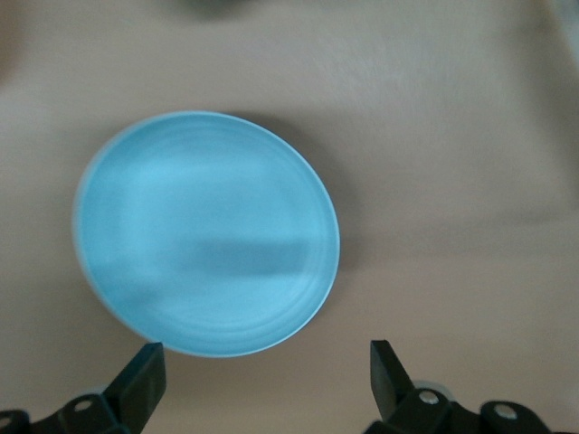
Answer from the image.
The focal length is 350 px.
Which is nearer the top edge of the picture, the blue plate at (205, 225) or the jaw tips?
The blue plate at (205, 225)
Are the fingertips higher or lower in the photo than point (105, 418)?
Higher
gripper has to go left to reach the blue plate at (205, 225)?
Yes
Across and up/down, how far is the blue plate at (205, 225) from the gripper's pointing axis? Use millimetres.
Left: 57 mm and up: 40 mm
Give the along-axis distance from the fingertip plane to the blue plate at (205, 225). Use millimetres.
122 mm
